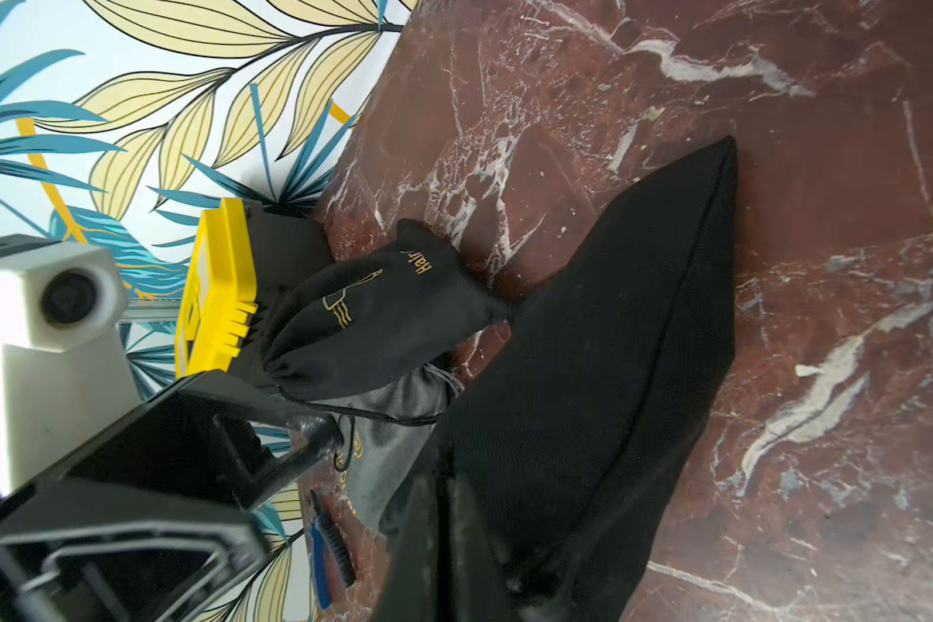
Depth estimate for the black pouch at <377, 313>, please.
33.2cm
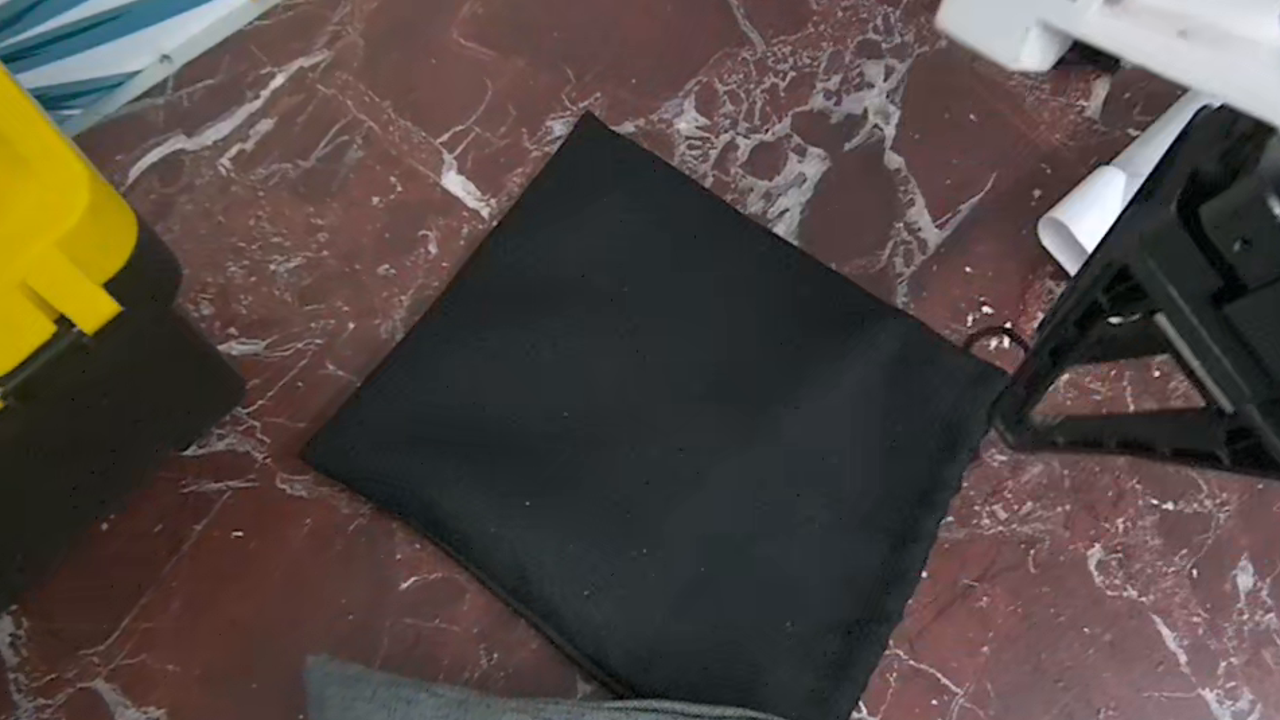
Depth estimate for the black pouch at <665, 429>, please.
40.5cm
